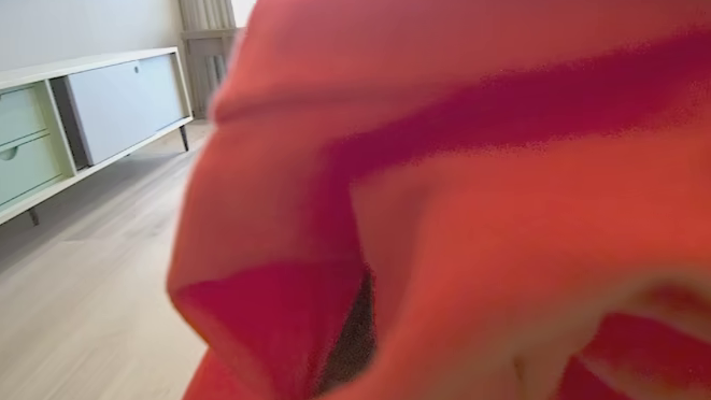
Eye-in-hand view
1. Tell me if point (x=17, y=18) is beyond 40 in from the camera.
yes
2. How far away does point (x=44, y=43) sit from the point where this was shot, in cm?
around 224.8 cm
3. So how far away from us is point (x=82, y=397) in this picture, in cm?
around 104.1 cm
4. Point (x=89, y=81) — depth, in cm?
around 191.7 cm
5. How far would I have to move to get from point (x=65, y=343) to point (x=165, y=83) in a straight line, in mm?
around 1507 mm
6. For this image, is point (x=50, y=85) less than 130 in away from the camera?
yes
